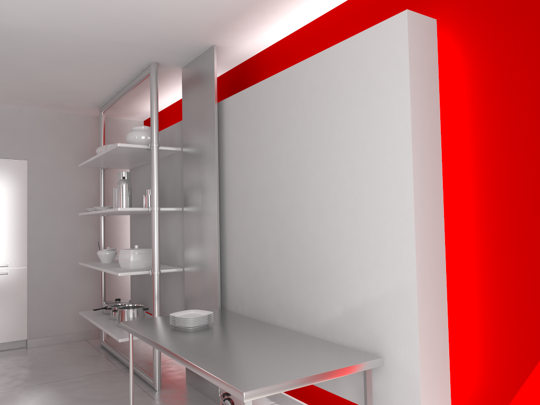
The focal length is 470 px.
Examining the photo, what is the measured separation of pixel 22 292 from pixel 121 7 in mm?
3565

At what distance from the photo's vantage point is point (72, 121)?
17.7ft

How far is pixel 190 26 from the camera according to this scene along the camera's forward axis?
3103 mm

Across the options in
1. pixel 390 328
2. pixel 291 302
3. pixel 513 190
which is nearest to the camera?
pixel 513 190

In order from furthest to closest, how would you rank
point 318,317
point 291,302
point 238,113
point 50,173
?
point 50,173
point 238,113
point 291,302
point 318,317

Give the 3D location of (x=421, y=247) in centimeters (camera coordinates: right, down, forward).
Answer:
(65, 19, 200)

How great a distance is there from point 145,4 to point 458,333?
2.48 m

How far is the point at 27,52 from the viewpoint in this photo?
351 cm

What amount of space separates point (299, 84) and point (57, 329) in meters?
4.15

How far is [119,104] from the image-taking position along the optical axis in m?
5.05

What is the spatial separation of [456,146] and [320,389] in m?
1.74

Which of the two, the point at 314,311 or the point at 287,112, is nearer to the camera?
the point at 314,311

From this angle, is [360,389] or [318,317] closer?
[360,389]

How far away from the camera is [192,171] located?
3.73m

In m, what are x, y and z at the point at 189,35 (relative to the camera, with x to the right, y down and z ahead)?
(-0.56, -1.16, 3.25)

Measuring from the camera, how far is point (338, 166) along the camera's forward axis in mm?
2394

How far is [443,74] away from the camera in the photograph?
222 cm

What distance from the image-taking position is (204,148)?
355cm

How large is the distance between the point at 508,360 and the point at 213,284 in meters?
2.02

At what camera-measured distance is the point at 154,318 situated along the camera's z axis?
3.05m

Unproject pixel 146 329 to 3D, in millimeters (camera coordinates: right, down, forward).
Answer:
(-722, 741, 2731)

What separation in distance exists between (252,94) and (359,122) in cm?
105

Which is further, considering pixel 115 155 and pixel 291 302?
pixel 115 155
